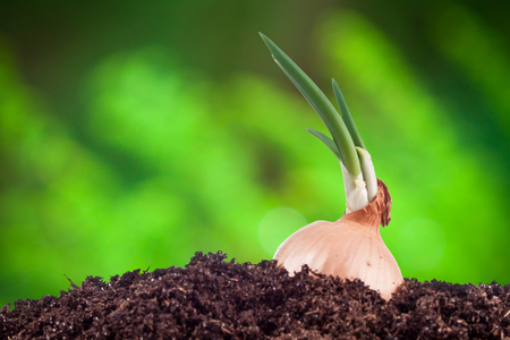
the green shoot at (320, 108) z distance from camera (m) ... 0.362
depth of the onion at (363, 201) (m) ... 0.372
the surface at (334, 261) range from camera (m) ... 0.342
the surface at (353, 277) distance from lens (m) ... 0.339
